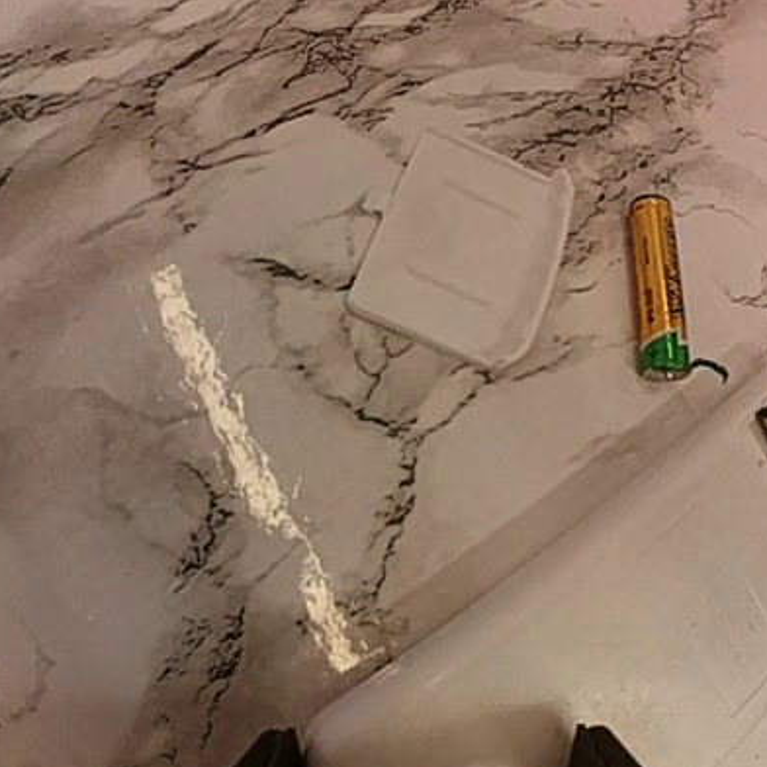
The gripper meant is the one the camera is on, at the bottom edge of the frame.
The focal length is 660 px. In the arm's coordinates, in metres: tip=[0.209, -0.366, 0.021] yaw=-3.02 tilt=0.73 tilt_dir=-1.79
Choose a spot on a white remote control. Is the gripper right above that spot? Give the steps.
White remote control: pixel (632, 621)
Spot straight below the gripper: (436, 762)
Offset right in the picture: about 0.034 m
Offset up in the picture: about 0.021 m
Picture right, in the arm's axes = (cos(yaw), sin(yaw)) = (cos(-3.02), sin(-3.02)) = (-0.993, -0.121)
Picture up, in the arm's axes = (-sin(yaw), cos(yaw)) = (0.121, -0.993)
Move = offset right * picture right + offset up * picture up = 0.034 * (-0.993, -0.121) + 0.021 * (0.121, -0.993) = (-0.031, -0.025) m
Goal = tip + move = (0.209, -0.366) + (-0.031, -0.025) = (0.178, -0.391) m
Length of the move = sqrt((-0.031)^2 + (-0.025)^2) = 0.040 m
Lined up (within 0.02 m)? 0.040 >= 0.02, so no
